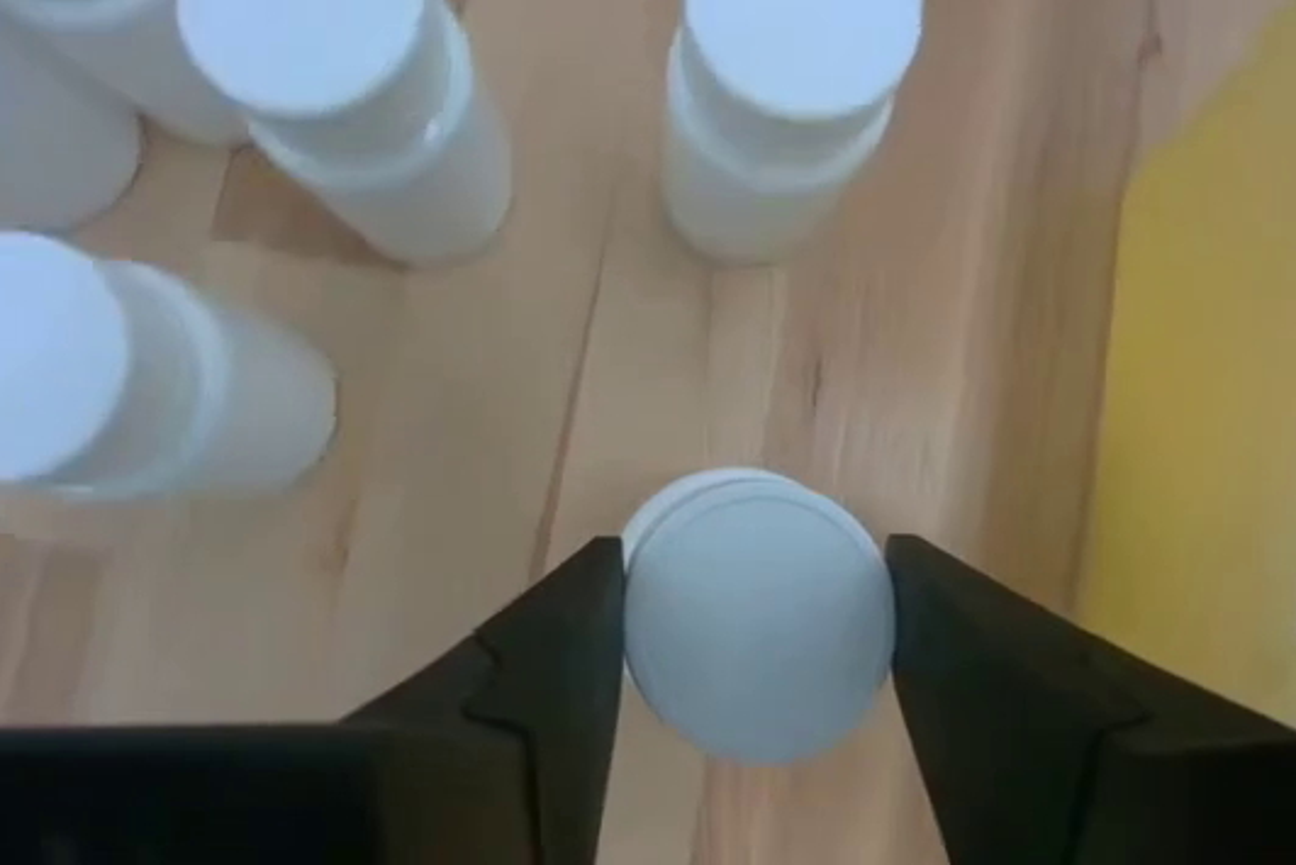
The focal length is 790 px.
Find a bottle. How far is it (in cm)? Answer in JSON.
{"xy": [96, 388], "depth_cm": 10.9}
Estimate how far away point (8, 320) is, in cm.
10.9
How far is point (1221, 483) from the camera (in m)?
0.143
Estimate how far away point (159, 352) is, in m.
0.116
